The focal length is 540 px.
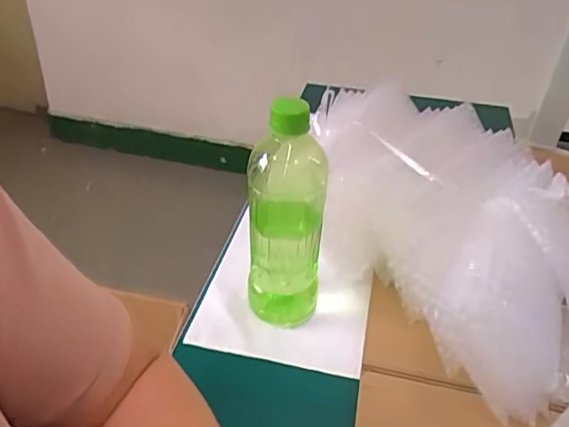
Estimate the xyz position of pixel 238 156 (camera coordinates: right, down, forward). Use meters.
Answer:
(-0.137, -0.171, 1.601)

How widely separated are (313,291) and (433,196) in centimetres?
13.8

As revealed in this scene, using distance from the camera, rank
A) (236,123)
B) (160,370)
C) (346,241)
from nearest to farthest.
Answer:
(160,370) < (346,241) < (236,123)

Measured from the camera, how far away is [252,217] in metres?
0.44

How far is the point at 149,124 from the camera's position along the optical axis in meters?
1.78

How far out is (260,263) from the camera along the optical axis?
1.553 ft

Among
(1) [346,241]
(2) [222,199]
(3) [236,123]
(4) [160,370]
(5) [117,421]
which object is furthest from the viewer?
(2) [222,199]

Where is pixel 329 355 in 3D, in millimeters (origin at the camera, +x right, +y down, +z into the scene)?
(39, 123, 465)

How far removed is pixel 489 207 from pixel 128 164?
5.136 feet

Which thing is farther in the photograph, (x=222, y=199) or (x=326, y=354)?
(x=222, y=199)

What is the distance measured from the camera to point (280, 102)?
395 mm

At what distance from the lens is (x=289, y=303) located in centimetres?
50.7

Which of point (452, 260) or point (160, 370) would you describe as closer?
point (160, 370)

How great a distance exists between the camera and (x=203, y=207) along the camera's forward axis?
174.2cm

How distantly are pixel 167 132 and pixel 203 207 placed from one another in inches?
10.45

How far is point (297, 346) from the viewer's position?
476mm

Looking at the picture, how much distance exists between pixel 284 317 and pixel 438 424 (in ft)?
0.53

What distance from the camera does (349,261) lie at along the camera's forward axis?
51.9cm

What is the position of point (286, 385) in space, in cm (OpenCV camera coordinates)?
(0.2, 15.2, 47.4)

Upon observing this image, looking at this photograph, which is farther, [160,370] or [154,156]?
[154,156]

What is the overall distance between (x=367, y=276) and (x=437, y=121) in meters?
0.19

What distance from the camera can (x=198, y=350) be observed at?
479 mm

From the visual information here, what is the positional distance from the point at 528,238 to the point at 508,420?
0.14 m
